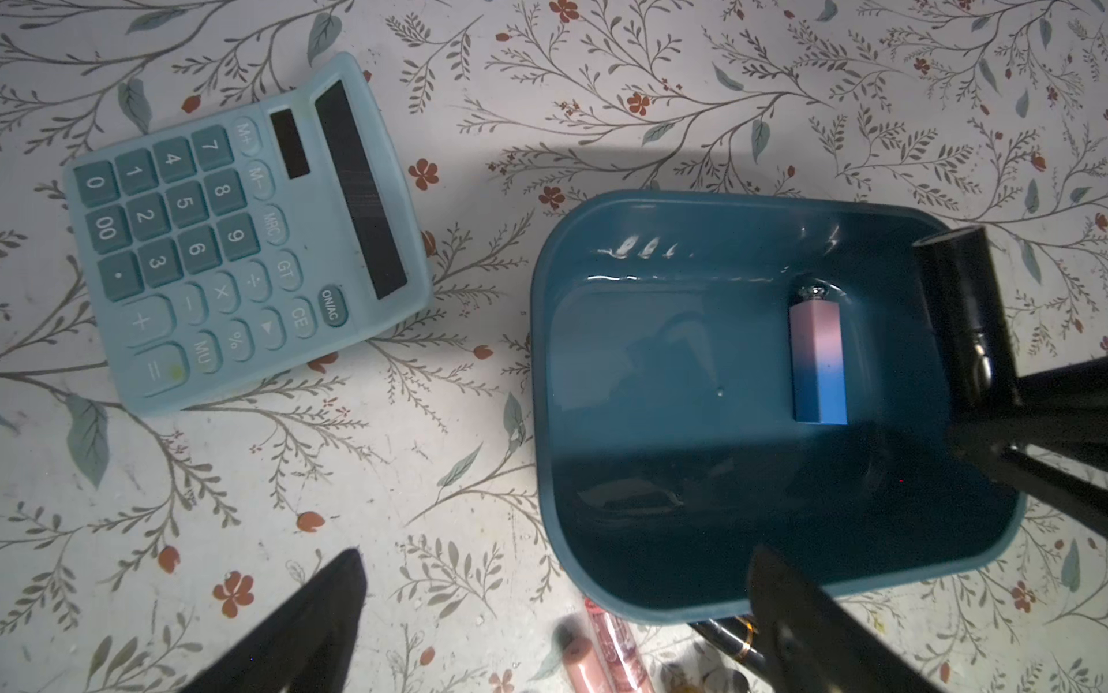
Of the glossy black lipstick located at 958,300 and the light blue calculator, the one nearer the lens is the glossy black lipstick.
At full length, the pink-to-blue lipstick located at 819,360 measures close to 7.8 centimetres.
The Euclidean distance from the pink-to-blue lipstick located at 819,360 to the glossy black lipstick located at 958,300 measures 8.6 centimetres.
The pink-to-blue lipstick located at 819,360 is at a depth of 22.3 centimetres.
